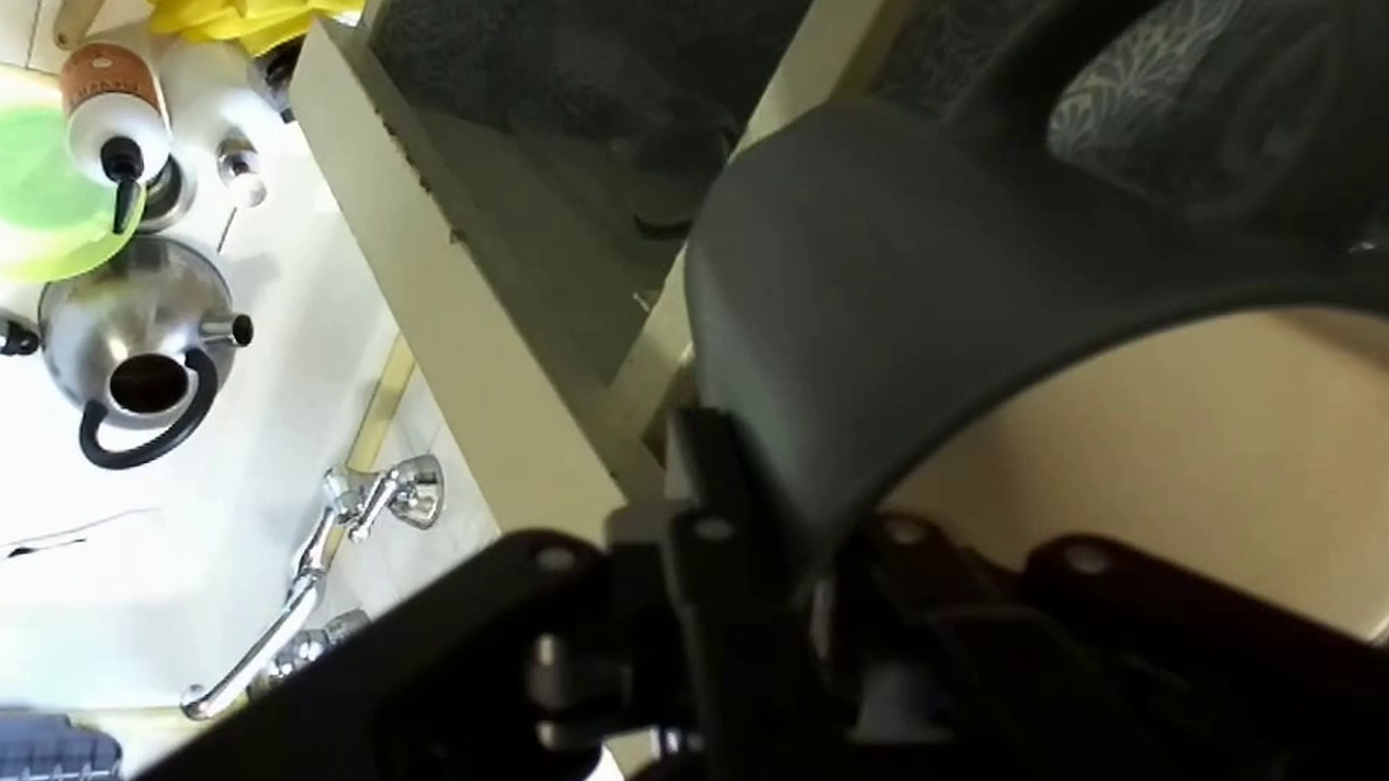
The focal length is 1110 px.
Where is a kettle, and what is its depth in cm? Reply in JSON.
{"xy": [142, 329], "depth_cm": 107.3}
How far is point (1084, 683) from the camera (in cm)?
9.4
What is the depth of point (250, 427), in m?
1.214
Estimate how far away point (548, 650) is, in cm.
11.3
